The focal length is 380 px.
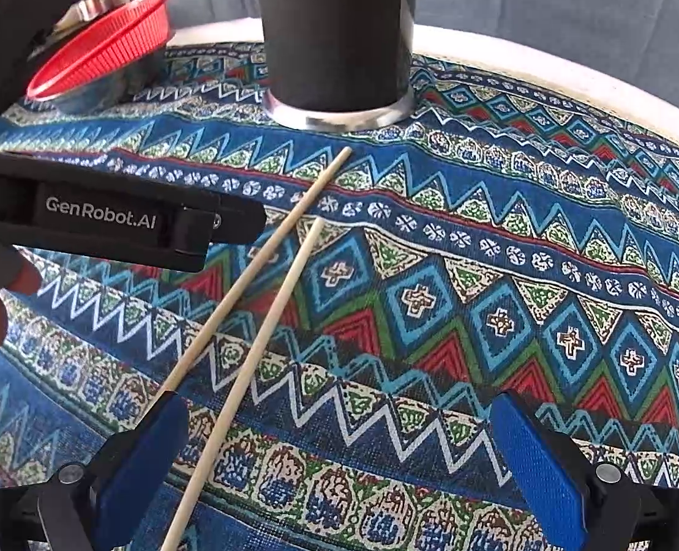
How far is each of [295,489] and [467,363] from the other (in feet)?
0.263

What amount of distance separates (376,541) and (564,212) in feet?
0.644

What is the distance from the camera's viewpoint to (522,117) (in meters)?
0.261

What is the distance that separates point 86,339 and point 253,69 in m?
0.283

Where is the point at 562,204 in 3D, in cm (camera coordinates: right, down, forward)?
(13.4, -4.4, 19.6)

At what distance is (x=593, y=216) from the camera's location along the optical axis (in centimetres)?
19.2

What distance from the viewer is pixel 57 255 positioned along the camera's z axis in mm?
180

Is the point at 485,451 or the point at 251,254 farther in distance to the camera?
the point at 251,254

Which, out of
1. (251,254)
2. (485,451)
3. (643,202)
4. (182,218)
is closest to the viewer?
(182,218)

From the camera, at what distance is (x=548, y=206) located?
0.635 feet

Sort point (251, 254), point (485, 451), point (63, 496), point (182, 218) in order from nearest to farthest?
point (63, 496) → point (182, 218) → point (485, 451) → point (251, 254)

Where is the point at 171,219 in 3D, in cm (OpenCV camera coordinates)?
(-4.2, -1.4, 8.7)

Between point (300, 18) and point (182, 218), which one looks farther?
point (300, 18)

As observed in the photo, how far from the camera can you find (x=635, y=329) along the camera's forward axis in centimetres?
14.3

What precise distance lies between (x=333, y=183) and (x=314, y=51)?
90mm

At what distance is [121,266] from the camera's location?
6.79 inches

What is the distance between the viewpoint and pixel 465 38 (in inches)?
15.17

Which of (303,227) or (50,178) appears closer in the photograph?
(50,178)

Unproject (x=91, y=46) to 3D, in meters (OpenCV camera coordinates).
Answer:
(-0.304, -0.288, 0.325)

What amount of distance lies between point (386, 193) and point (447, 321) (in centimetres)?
7.8

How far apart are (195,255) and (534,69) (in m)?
0.431

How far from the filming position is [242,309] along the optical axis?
0.156 metres

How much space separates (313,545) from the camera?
0.100 metres
